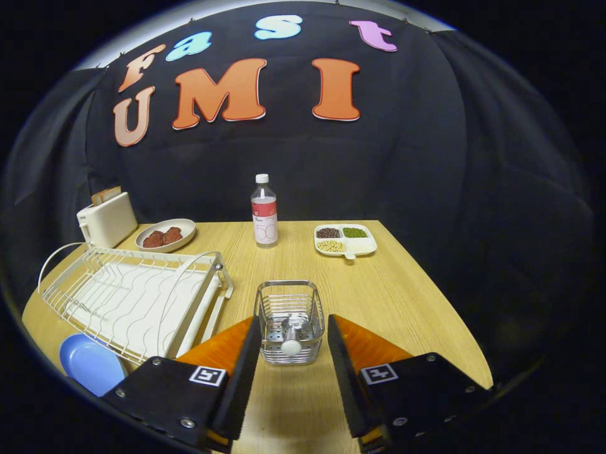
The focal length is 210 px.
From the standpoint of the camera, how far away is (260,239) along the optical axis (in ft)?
1.561

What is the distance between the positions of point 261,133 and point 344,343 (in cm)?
65.6

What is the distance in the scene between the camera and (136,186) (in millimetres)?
646

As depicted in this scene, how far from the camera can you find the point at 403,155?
2.011ft

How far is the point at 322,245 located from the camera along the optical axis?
47.2 centimetres

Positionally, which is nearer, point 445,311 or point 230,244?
point 445,311

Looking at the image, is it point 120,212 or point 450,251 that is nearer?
point 120,212

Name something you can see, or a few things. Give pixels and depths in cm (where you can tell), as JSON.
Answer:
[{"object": "white toaster", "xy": [106, 217]}, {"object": "white wire dish rack", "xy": [135, 296]}, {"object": "red label", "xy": [264, 211], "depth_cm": 44.4}, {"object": "small metal wire basket", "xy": [290, 321]}, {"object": "wooden table", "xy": [387, 296], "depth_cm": 32.3}, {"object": "blue plate", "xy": [91, 364]}]

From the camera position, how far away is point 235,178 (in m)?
0.651

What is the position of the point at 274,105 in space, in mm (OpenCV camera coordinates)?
(-81, -439, 537)

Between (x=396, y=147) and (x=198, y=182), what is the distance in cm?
70.0

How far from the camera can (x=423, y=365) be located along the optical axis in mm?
58

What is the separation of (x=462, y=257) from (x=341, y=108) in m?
0.769

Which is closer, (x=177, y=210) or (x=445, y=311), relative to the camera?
(x=445, y=311)

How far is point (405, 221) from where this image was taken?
2.350 ft

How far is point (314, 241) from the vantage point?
0.524 m

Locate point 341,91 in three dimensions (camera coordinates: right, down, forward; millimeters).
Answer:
(131, -499, 512)

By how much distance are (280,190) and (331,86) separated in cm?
44.9
